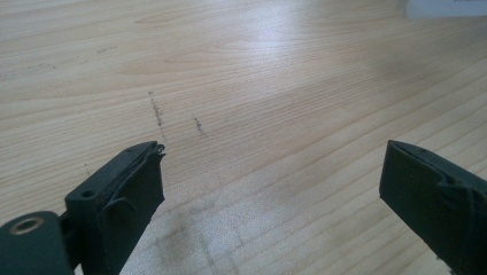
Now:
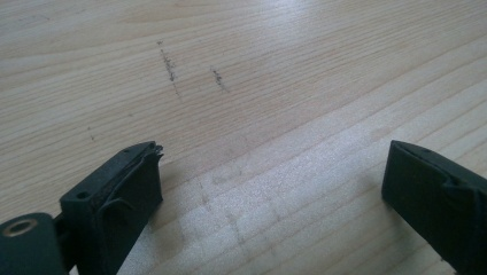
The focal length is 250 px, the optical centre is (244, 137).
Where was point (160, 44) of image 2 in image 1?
[151, 93]
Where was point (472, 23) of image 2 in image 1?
[399, 88]
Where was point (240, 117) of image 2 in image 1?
[215, 158]
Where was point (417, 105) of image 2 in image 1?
[356, 152]
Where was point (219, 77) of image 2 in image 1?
[199, 124]
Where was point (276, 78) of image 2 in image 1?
[246, 126]
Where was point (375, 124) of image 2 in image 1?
[322, 166]
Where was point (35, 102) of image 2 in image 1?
[38, 140]
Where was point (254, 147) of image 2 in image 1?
[225, 183]
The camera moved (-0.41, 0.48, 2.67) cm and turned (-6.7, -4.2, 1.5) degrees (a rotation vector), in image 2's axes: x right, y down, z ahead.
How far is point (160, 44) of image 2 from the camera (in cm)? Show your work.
Same point in image 1: (151, 93)
Lens distortion: small
With the camera's turn undone = (151, 93) rotated by (6.7, 4.2, -1.5) degrees = (168, 66)
Disparity in y = 66 - 44 = 22 px
Pixels from centre = 66 - 137 = -71 px
Depth = (focal length * move down - pixels from centre * move ahead) / disparity = (250 * 0.48 - (-71) * 2.67) / 22 = (120 - (-189.57)) / 22 = 309.57 / 22 = 14.1 cm
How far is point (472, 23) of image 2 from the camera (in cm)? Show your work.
Same point in image 1: (399, 88)
Lens distortion: small
With the camera's turn undone = (399, 88) rotated by (6.7, 4.2, -1.5) degrees = (429, 49)
Disparity in x = 429 - 472 = -43 px
Pixels from centre = 429 - 244 = 185 px
Depth = (focal length * move right - pixels from centre * move ahead) / disparity = (250 * (-0.41) - 185 * 2.67) / (-43) = (-102.5 - 493.95) / (-43) = -596.45 / (-43) = 13.9 cm
